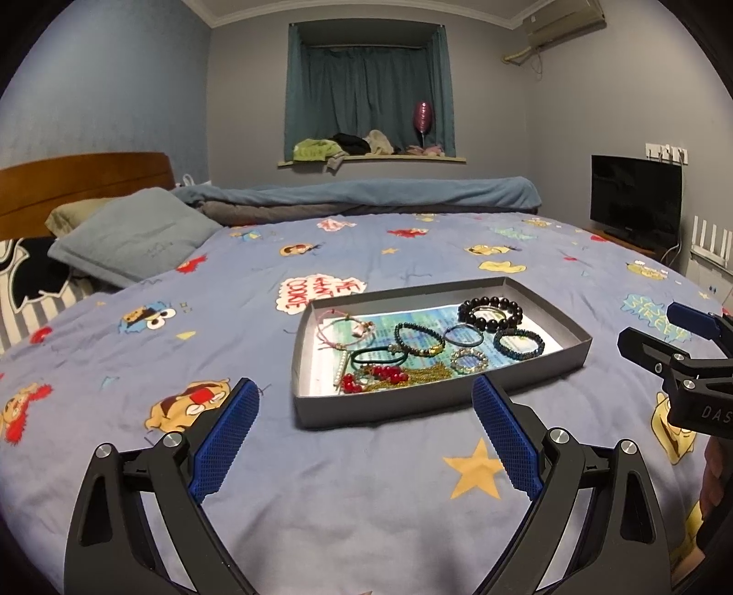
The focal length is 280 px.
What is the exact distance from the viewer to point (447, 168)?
86.61 inches

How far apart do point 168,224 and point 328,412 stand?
0.969m

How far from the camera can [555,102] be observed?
1.475m

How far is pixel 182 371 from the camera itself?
27.5 cm

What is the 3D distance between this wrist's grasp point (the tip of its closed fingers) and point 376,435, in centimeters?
9.6

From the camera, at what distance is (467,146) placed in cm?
210.6

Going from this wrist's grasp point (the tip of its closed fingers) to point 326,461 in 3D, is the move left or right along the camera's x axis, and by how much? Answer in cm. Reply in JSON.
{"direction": "left", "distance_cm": 2.8}

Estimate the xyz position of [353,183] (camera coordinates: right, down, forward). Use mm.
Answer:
(-58, -538, 1201)

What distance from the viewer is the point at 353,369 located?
0.921 ft

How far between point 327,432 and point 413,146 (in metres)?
2.872

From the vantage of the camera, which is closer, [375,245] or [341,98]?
[375,245]

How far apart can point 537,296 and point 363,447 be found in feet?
0.931

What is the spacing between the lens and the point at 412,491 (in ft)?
0.504

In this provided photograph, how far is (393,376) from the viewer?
0.841ft

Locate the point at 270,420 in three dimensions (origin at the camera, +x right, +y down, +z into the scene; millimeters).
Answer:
(-81, 99, 213)

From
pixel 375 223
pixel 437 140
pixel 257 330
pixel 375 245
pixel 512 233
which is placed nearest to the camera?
pixel 257 330

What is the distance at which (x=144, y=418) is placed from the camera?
0.187 metres

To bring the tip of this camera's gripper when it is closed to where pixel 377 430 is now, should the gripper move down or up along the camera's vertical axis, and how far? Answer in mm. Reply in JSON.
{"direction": "down", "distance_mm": 65}

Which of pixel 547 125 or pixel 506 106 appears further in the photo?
pixel 506 106

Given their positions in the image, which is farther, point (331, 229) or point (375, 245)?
point (331, 229)

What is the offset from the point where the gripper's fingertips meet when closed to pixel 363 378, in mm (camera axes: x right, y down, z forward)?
(-2, 39, 135)

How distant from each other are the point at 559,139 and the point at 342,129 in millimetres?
2042

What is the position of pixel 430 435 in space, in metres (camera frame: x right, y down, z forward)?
(0.049, 0.101, 0.195)

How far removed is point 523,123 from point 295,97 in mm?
2095

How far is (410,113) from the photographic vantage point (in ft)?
7.992

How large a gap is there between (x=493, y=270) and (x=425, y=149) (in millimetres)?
2389

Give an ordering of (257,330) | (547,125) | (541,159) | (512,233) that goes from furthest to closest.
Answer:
1. (541,159)
2. (547,125)
3. (512,233)
4. (257,330)
